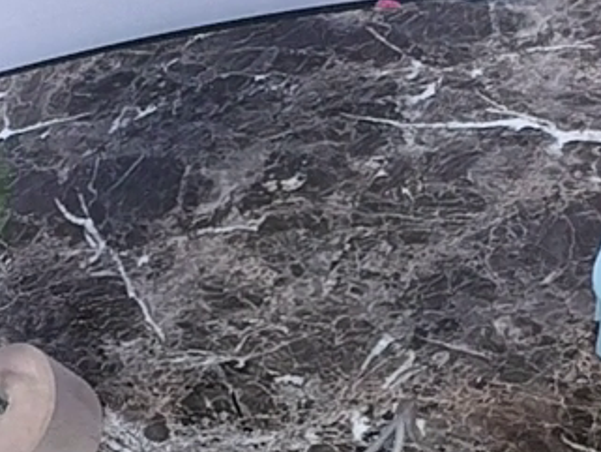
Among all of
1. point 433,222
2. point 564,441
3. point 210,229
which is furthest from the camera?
point 210,229

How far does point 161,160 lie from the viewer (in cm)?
45.7

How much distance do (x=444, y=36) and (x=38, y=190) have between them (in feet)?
1.096

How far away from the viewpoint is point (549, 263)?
1.064 feet

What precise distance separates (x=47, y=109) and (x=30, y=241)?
14.7 centimetres

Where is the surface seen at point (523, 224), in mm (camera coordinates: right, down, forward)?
(124, -1, 342)

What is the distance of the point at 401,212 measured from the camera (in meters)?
0.370

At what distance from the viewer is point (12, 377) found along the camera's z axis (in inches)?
12.90

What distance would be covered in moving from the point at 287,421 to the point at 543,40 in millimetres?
303

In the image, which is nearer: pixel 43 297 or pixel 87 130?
pixel 43 297

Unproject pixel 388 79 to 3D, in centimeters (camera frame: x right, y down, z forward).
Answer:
(6.1, -10.1, 43.3)

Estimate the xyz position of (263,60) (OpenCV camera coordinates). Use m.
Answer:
(-0.029, -0.127, 0.485)

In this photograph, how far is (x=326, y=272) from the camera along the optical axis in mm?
364

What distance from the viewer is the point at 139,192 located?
446mm

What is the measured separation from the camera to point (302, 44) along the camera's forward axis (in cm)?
48.2

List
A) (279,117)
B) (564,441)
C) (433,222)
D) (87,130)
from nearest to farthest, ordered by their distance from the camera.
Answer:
(564,441) < (433,222) < (279,117) < (87,130)

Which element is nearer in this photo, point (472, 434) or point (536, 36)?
point (472, 434)

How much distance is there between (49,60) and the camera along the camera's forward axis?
0.627 m

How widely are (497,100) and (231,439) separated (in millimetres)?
262

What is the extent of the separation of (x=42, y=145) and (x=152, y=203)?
0.503ft

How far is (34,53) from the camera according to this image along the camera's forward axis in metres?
0.623

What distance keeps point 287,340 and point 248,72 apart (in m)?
0.228

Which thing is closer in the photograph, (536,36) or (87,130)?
(536,36)
